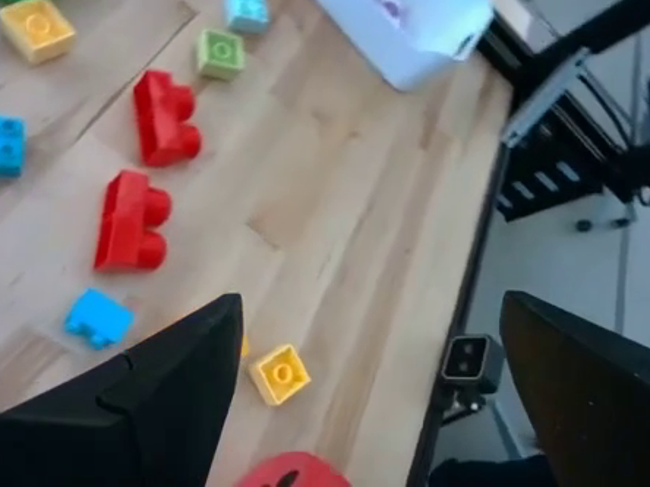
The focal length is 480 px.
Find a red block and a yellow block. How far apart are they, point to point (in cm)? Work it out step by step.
Red block: at (164, 101), depth ≈ 33.8 cm
Yellow block: at (38, 28), depth ≈ 31.6 cm
Offset across the image ≈ 8.9 cm
Depth offset = 33.8 − 31.6 = 2.2 cm
Straight-line distance = √(offset across the image² + depth offset²) = √(8.9² + 2.2²) = 9.2 cm
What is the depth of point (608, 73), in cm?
299.9
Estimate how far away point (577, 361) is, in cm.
7.9
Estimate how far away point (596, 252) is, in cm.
232.9
